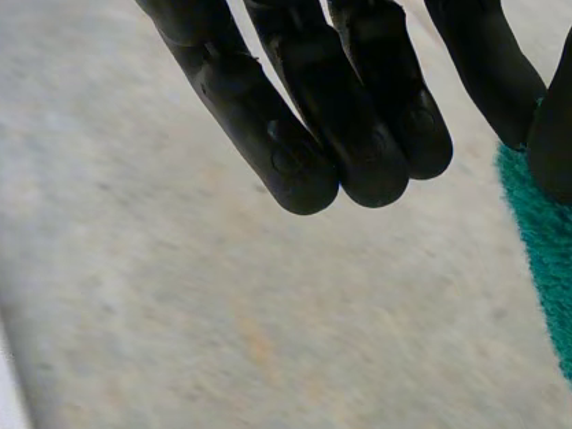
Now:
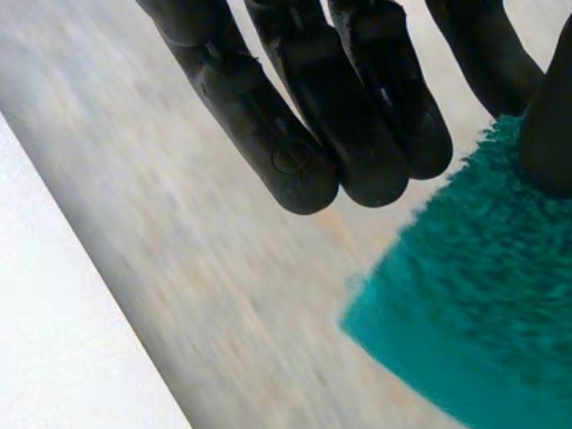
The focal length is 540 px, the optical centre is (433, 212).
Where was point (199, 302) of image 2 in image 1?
[115, 420]
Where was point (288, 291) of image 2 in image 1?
[207, 422]
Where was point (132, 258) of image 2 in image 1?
[56, 362]
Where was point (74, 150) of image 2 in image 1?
[23, 238]
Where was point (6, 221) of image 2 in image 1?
out of view
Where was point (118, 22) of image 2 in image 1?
[94, 114]
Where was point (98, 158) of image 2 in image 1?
[45, 250]
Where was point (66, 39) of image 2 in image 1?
[40, 123]
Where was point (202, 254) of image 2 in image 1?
[128, 368]
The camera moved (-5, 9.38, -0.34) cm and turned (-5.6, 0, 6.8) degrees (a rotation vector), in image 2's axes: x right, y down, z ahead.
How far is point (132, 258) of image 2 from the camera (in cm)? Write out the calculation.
Match in image 1: (56, 362)
Lens distortion: small
Corrected for the turn = (56, 362) rotated by (5.6, 0, -6.8) degrees = (82, 349)
Disparity in y = 349 − 258 = 91 px
Pixels from centre = 349 − 212 = 137 px
Depth = (focal length × move down − pixels from centre × move ahead) ÷ disparity = (540 × 9.38 − 137 × (-0.34)) ÷ 91 = (5065.2 − (-46.58)) ÷ 91 = 5111.78 ÷ 91 = 56.2 cm
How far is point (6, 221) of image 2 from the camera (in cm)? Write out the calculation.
Match in image 1: out of view, so can't triangulate
Estimated depth ≈ 51.6 cm
